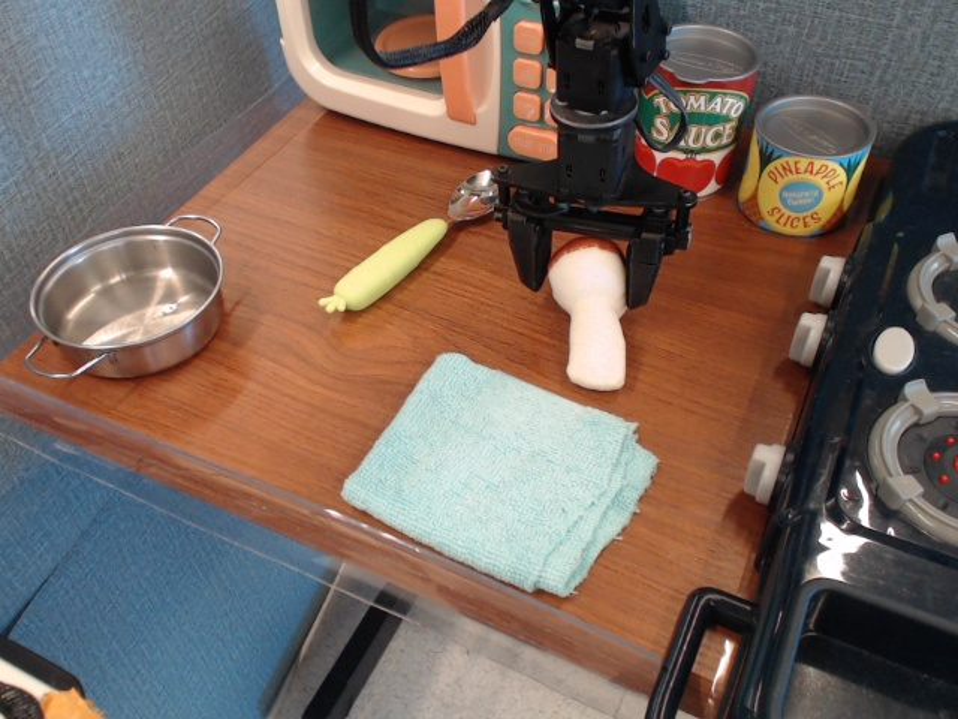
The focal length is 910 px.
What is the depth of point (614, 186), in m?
0.431
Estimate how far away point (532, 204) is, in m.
0.462
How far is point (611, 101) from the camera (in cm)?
39.7
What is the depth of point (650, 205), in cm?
43.3
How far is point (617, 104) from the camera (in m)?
0.399
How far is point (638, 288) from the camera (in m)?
0.465
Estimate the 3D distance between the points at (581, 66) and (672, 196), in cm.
8.1
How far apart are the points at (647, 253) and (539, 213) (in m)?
0.059
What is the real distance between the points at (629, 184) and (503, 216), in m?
0.068
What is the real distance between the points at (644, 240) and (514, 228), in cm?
6.7
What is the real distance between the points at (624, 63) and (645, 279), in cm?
11.2
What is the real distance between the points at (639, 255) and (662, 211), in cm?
2.4
